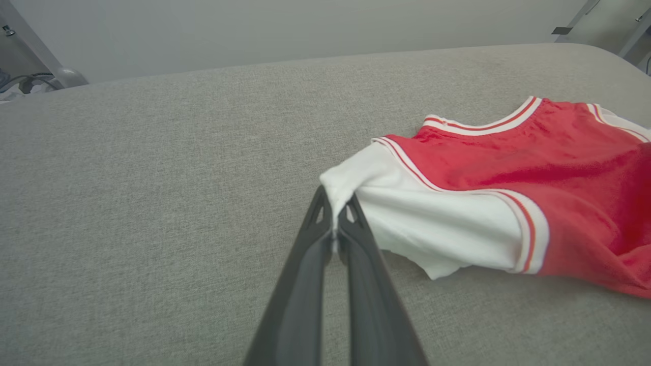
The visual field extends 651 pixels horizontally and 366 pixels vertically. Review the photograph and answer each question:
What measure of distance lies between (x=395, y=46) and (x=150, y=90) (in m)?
0.490

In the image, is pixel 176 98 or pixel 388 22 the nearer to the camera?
pixel 176 98

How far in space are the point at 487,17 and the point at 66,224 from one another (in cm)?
78.0

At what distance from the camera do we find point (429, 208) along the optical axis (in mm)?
123

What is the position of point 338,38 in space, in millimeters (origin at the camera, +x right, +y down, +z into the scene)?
(28, -282, 510)

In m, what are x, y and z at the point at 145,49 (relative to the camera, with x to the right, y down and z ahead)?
(-0.334, -0.233, 0.450)

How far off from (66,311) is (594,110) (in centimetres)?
51.3

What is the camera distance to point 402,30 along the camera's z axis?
529mm

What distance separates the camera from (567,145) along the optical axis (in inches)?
9.32

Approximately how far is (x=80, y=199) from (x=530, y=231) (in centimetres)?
29.7

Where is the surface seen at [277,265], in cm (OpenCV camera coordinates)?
(-3.1, 6.0, 16.5)

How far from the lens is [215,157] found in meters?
0.209

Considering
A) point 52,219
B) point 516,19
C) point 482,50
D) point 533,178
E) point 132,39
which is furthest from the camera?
point 516,19

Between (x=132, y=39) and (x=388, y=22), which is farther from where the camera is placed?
(x=388, y=22)

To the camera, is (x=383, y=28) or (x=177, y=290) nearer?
(x=177, y=290)

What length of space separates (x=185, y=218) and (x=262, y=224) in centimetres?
5.6

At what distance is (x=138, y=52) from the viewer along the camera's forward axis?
45.1 cm

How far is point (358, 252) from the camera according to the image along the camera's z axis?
71mm

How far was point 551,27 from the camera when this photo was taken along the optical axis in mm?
614

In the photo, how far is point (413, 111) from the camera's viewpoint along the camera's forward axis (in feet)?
0.844

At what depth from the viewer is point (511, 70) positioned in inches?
13.18

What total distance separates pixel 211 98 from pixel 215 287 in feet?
0.609

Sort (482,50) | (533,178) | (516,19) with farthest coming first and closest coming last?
(516,19) > (482,50) > (533,178)
